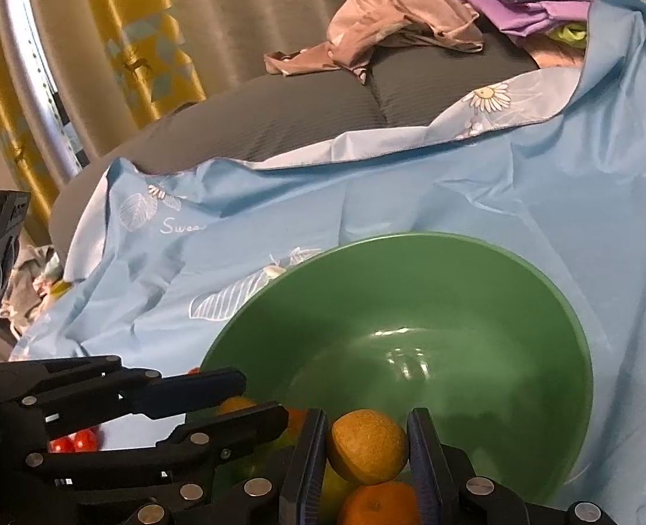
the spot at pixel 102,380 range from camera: 0.131m.
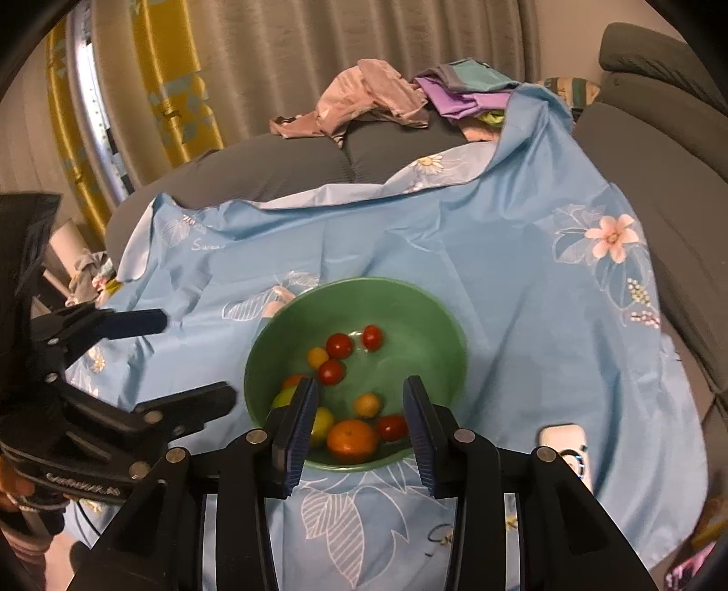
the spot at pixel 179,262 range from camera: 0.558m.
